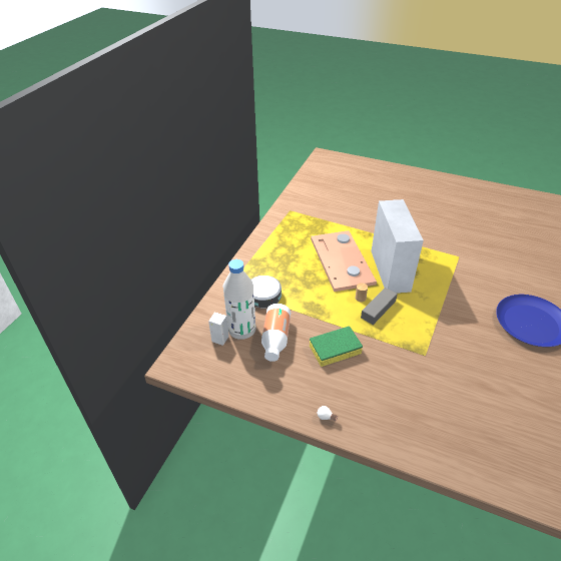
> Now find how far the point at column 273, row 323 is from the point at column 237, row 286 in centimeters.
13
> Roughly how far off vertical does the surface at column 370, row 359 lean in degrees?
90
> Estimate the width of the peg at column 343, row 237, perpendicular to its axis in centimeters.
3
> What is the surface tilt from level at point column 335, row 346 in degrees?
0
